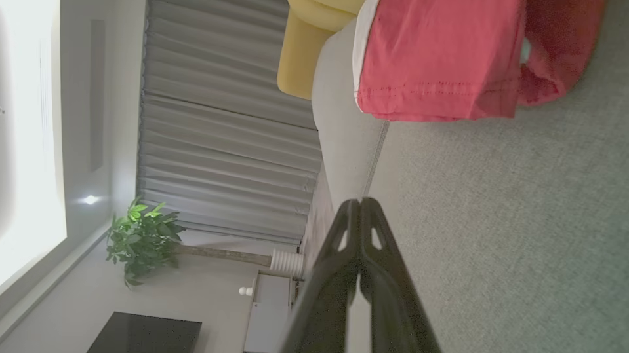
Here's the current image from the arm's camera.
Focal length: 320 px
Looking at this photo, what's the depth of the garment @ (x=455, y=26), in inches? Roughly 6.2 in.
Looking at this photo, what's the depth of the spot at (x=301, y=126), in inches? Roughly 150.6 in.
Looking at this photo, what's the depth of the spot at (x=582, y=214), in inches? Roughly 4.8 in.
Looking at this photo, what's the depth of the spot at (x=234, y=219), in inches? Roughly 164.9 in.
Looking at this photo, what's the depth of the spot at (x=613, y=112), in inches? Roughly 4.6 in.
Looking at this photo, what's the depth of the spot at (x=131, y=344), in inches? Roughly 103.1 in.
